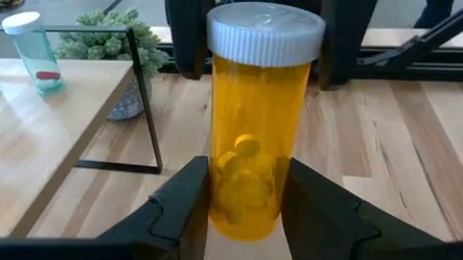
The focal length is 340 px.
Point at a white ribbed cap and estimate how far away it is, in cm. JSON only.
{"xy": [263, 33], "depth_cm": 7.0}
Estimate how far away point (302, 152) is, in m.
0.406
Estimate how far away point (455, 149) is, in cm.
39.0
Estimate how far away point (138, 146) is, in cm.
43.8
